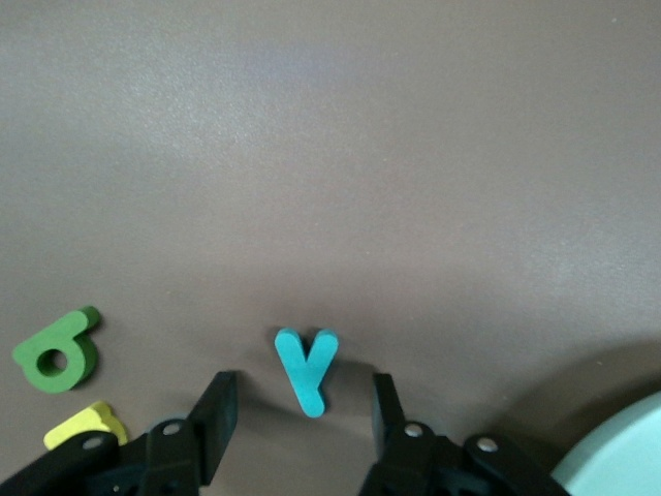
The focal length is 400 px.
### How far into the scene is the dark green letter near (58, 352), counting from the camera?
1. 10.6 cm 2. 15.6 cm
2

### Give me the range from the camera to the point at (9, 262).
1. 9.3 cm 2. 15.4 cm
2

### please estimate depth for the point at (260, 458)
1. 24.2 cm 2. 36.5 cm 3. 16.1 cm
3

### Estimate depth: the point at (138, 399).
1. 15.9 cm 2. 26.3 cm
1

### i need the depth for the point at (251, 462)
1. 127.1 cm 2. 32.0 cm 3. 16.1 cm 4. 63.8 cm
3

